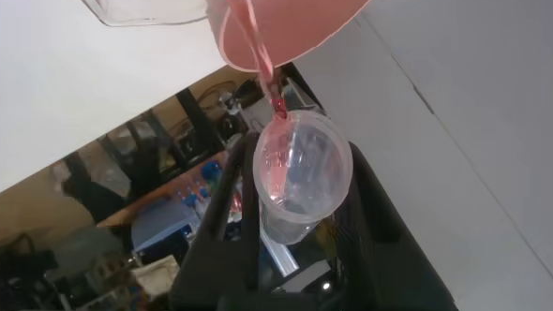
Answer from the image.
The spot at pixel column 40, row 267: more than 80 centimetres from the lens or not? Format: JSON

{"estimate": true}

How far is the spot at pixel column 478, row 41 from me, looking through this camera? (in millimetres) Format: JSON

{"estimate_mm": 285}

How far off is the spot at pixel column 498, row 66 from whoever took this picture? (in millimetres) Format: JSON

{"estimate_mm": 281}

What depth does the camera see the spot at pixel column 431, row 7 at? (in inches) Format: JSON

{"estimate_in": 12.0}

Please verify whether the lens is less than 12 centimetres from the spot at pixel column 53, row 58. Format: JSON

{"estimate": false}

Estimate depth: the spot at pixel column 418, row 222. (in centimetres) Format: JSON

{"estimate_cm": 54.9}

